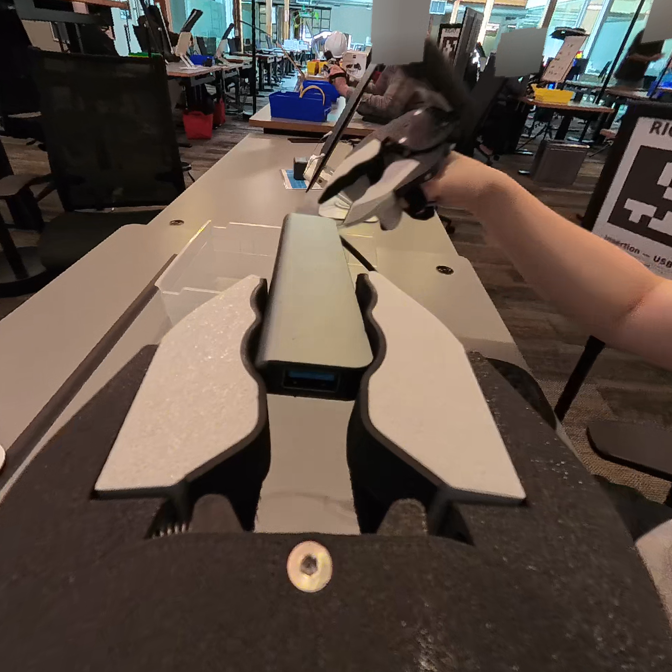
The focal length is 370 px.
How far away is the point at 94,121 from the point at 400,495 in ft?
5.710

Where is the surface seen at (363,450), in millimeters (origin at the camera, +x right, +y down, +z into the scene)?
(5, 21, 74)

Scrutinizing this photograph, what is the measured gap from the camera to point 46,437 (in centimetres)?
38.0

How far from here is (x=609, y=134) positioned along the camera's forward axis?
8.747ft

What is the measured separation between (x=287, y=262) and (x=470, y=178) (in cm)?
35.3

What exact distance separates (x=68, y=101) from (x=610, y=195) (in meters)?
1.692

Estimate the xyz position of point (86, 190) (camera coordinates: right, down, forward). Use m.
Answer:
(-0.992, -0.580, 1.378)

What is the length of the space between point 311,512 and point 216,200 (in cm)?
91.8

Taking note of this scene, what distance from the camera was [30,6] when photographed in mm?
1592

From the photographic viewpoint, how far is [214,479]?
0.067 metres

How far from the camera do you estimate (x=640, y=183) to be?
2.350ft

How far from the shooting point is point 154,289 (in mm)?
606

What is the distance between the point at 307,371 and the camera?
0.288ft

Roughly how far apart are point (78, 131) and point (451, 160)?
1516 millimetres

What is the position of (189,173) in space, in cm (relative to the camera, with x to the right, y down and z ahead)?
(-134.1, -148.6, 320.0)

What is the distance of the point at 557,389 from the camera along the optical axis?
1.572 m

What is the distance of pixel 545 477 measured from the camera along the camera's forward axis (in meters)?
0.070

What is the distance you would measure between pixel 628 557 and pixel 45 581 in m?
0.082
